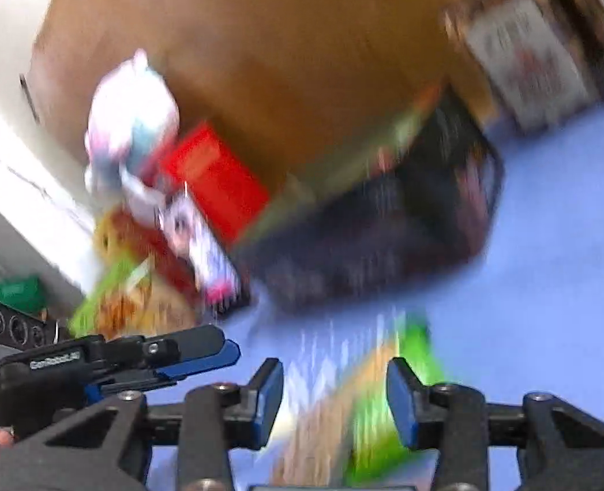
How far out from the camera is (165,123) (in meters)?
0.524

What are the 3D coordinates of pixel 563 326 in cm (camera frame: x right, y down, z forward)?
(10.8, 3.3, 15.3)

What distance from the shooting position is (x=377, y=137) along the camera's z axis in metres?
0.373

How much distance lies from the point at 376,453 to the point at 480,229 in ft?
0.520

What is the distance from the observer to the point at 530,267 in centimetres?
19.6

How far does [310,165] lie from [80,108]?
0.509 m

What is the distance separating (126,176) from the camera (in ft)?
1.678

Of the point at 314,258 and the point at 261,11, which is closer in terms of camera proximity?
the point at 314,258

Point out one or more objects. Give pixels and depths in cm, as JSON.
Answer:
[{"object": "red carton", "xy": [216, 177], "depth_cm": 54.4}, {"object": "pastel bag", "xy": [129, 127], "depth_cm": 48.9}, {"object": "box", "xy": [376, 236], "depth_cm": 28.5}]

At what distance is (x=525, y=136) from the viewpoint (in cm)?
30.9

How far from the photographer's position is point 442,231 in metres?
0.255

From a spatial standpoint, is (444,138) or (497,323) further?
(444,138)

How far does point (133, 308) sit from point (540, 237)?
1.749 ft

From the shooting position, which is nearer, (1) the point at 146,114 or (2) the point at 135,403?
(2) the point at 135,403

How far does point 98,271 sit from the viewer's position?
2.932 feet

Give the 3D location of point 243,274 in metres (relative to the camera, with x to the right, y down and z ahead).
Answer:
(-0.069, 0.034, 0.497)

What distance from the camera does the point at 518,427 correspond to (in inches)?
3.14

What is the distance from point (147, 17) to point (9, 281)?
0.714 metres
